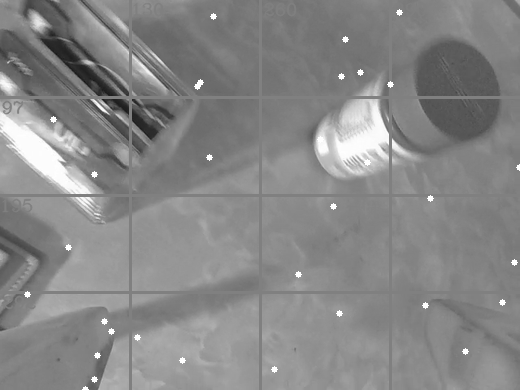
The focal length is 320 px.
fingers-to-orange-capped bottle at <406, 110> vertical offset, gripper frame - up: 1.8 inches
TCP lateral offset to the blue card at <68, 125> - left: 4.0 inches
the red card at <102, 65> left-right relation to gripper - left
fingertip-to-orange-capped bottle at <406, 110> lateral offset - right: 2.6 inches
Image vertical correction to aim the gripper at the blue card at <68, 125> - up
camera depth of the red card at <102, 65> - 6.2 inches
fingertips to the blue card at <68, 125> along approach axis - 3.7 inches
